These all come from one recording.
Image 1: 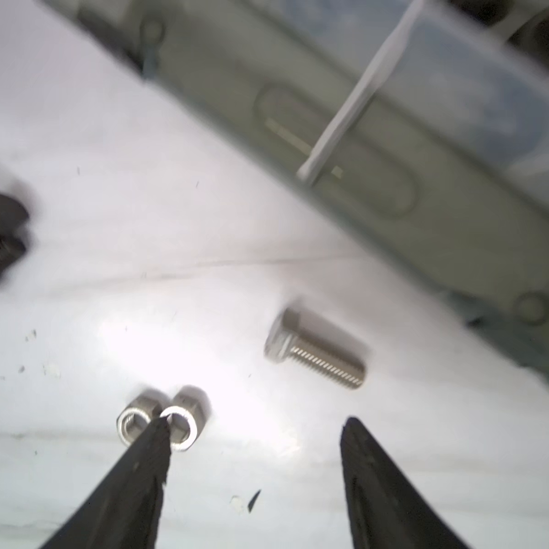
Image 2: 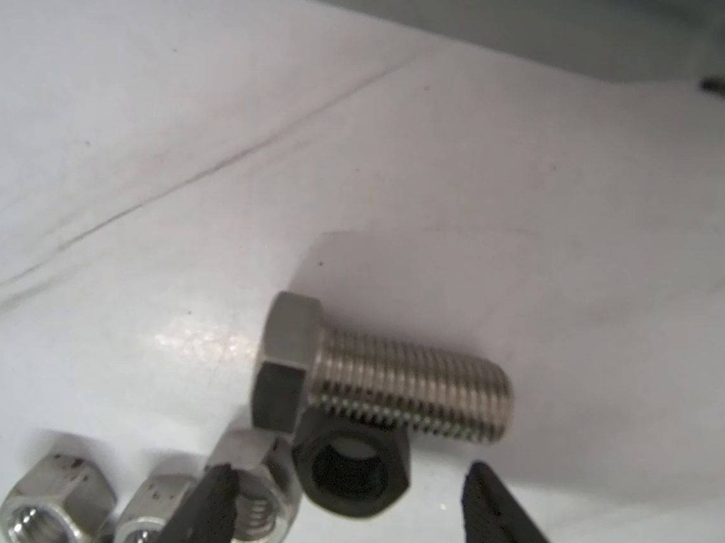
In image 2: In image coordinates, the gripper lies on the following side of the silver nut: right.
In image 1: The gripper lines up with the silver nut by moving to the left.
